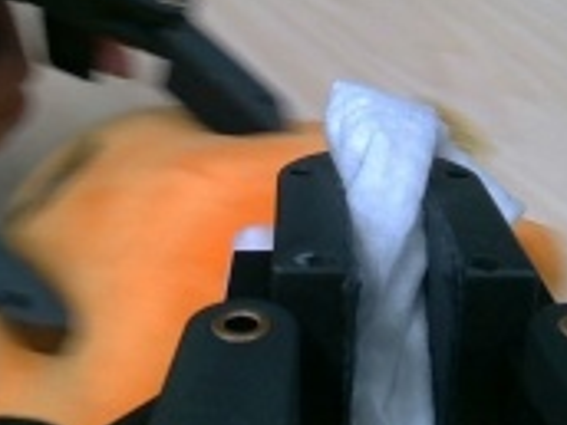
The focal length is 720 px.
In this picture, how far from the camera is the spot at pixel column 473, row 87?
10.9 in.
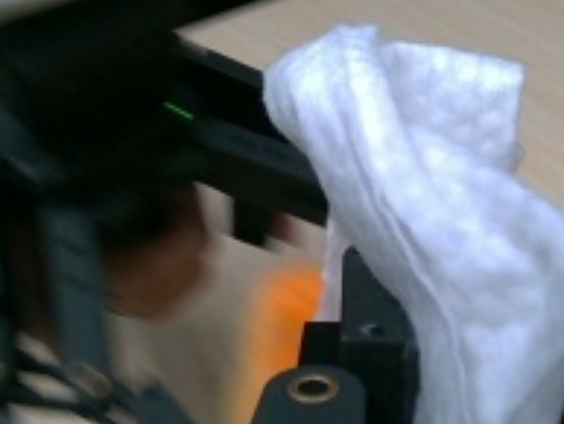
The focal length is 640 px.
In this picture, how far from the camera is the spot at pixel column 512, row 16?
17.9 in.
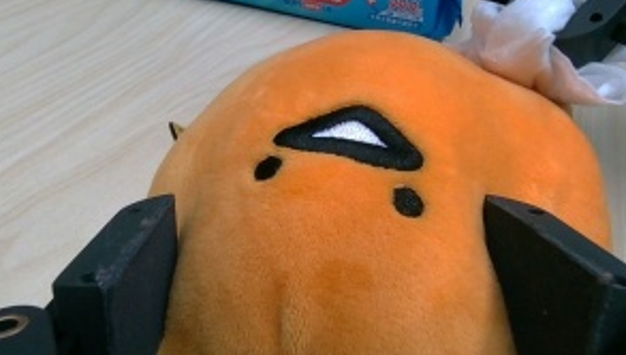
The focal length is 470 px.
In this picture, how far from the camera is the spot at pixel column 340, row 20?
13.5 in.
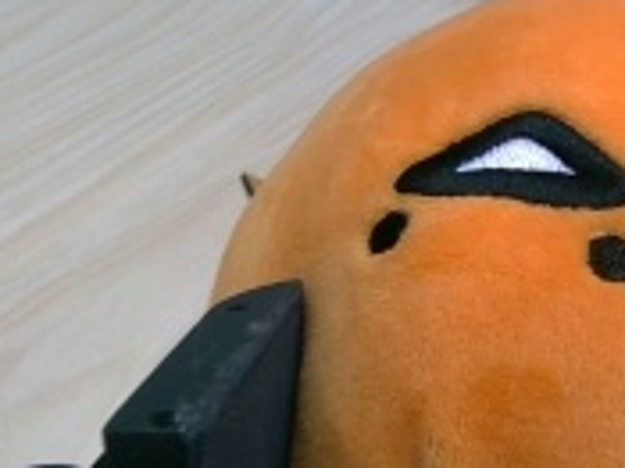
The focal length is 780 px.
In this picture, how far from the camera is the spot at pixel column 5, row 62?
11.4 in.
